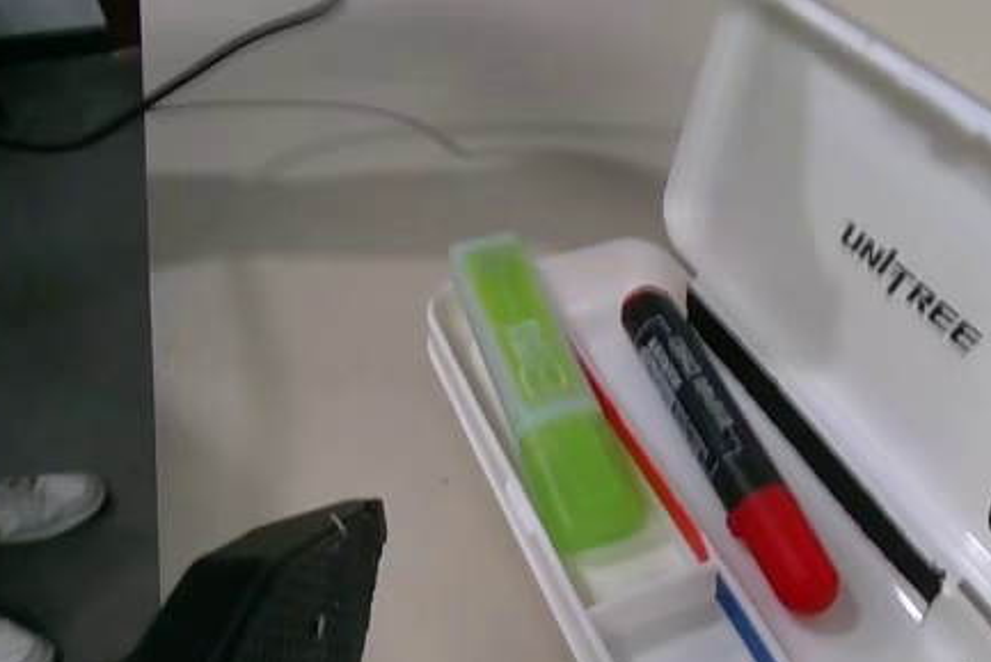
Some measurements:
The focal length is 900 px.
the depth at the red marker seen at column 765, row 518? Around 233 millimetres
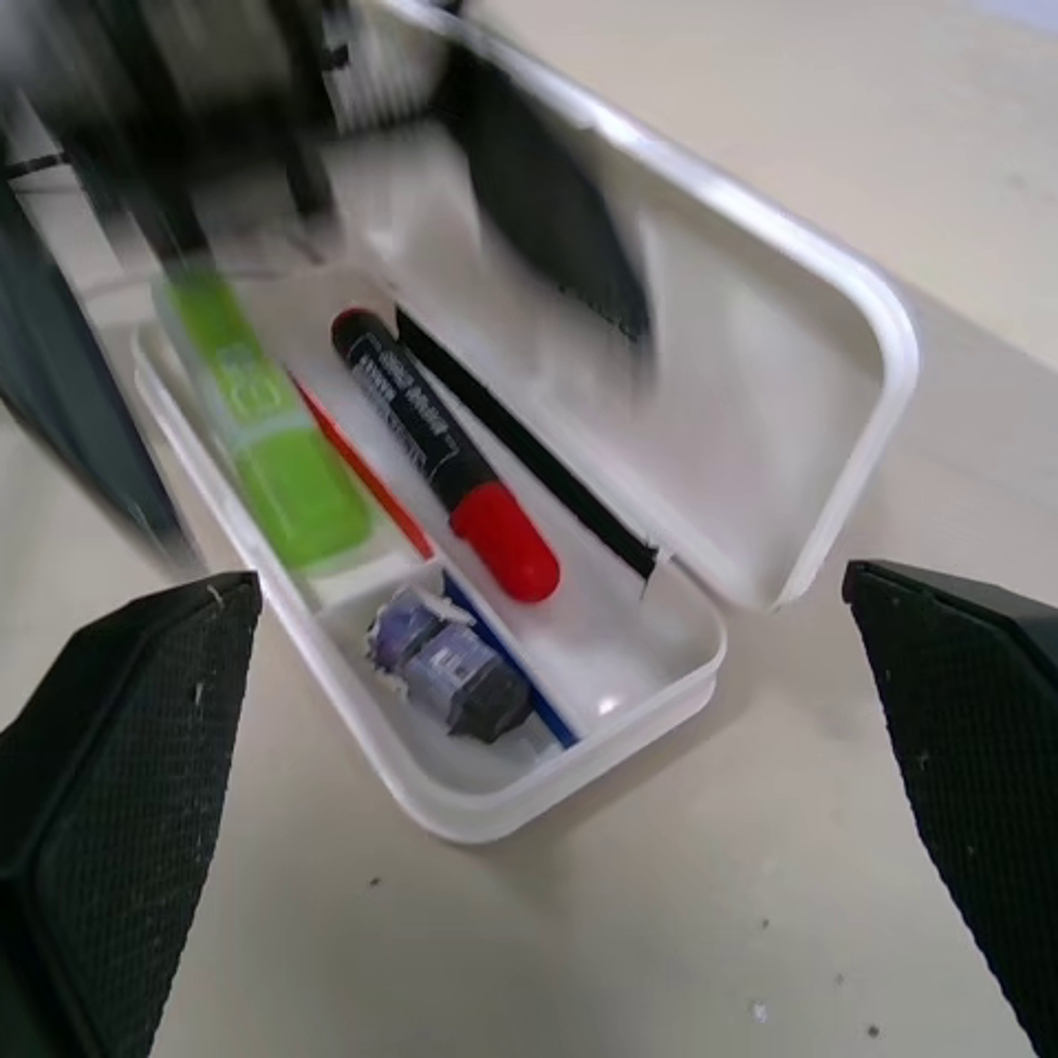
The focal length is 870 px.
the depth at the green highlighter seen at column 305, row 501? Around 235 millimetres
